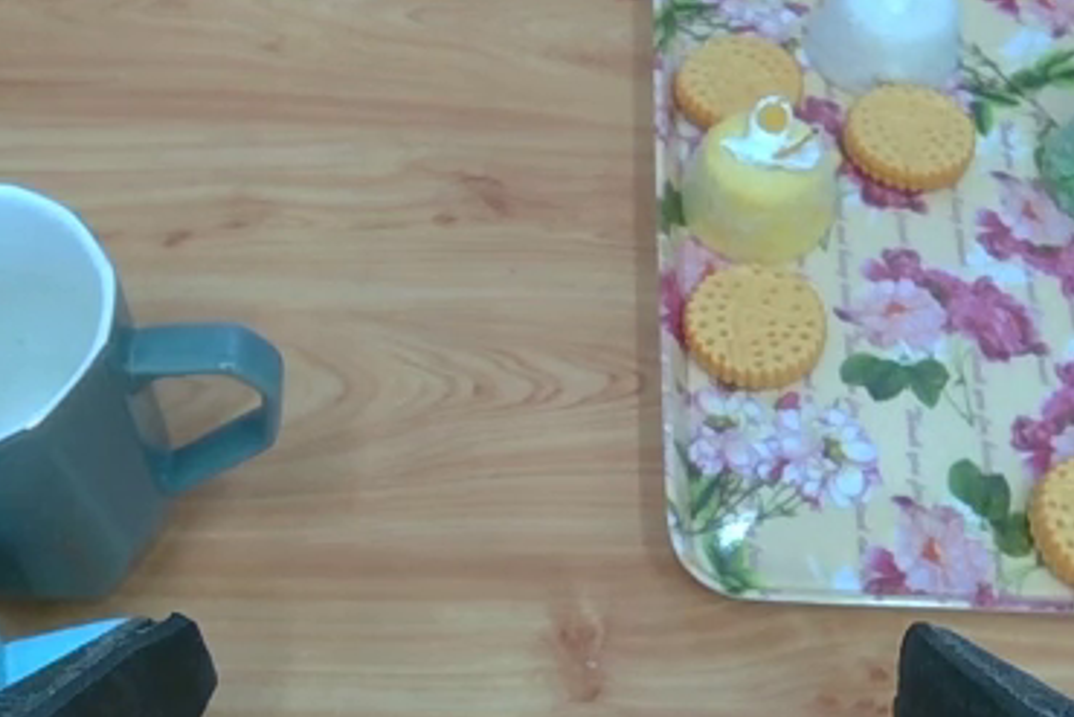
Between the white cake at x=886, y=24 and the floral tray at x=1040, y=343, the tinier object in reality is the white cake.
If the yellow cake at x=764, y=164 were picked up and set down at the floral tray at x=1040, y=343, it would have traveled across the image to the right.
To be horizontally centred in the photo, the white cake at x=886, y=24 would need to move left.
Sliding the yellow cake at x=764, y=164 over to the floral tray at x=1040, y=343 would move it in the image in this vertical direction: down.
Toward the floral tray at x=1040, y=343, the white cake at x=886, y=24 must move in the image in this vertical direction: down.
